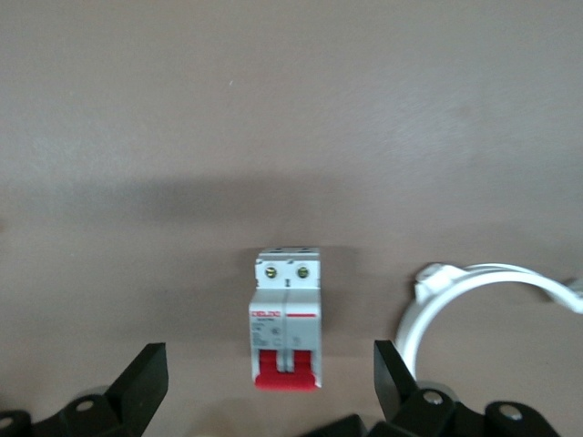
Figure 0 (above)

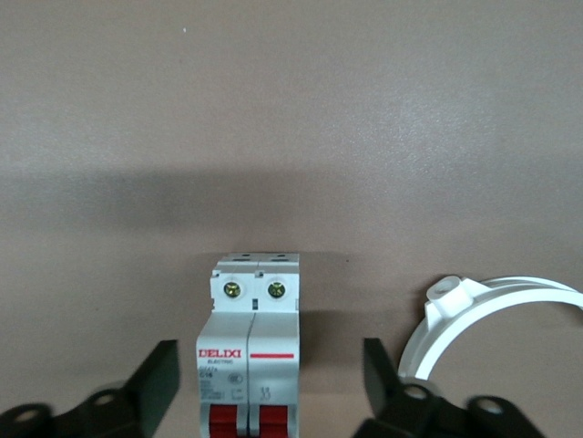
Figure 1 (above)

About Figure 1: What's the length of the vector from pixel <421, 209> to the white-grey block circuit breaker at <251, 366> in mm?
109 mm
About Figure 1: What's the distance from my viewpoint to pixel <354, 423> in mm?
192 mm
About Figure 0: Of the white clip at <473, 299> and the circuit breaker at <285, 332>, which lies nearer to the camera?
the circuit breaker
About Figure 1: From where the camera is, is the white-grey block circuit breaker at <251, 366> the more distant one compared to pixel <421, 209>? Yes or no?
no
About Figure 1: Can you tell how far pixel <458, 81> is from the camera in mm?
164 mm
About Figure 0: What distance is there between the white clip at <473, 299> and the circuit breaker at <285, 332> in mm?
134 mm
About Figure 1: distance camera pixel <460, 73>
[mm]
163 mm
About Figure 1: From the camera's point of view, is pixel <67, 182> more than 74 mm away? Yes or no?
yes
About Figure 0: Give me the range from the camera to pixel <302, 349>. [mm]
180 mm
